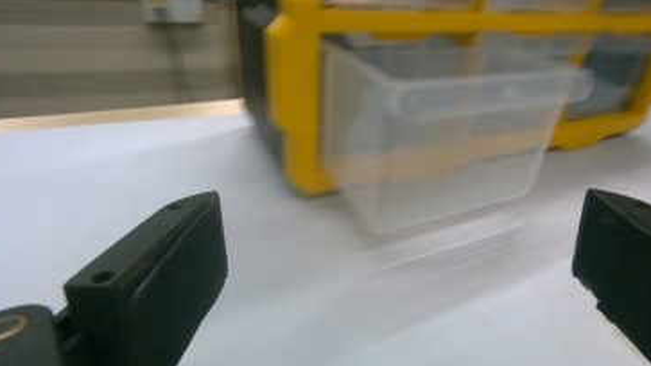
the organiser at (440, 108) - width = 12.9 cm
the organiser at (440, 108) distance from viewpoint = 16.1 cm
